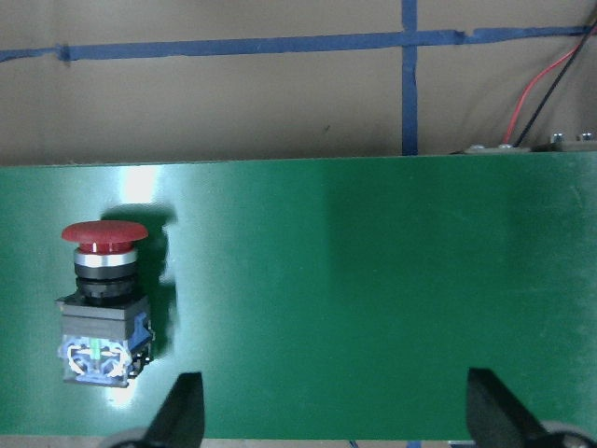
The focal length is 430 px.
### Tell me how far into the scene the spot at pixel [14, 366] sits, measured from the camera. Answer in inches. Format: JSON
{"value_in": 9.5}

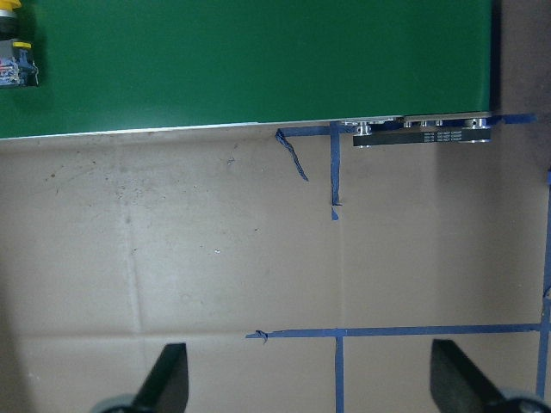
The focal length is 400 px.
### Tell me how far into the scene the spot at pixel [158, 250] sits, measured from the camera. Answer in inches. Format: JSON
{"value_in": 18.8}

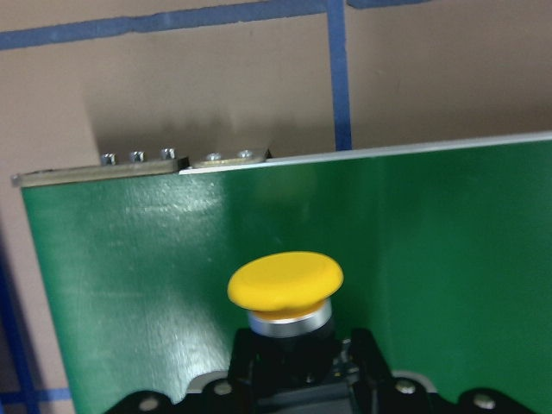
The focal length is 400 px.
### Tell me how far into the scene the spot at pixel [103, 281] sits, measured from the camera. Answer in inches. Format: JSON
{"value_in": 7.7}

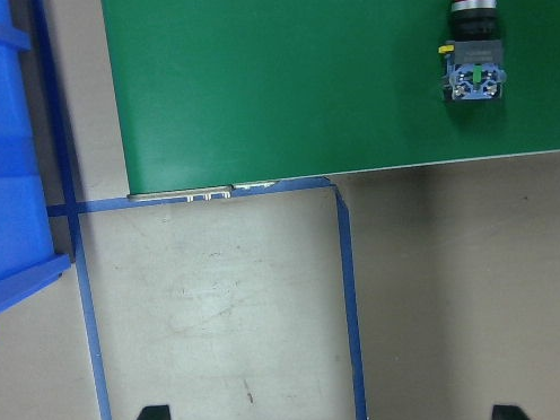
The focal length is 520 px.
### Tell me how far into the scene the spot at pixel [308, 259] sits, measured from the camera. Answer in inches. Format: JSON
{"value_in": 18.3}

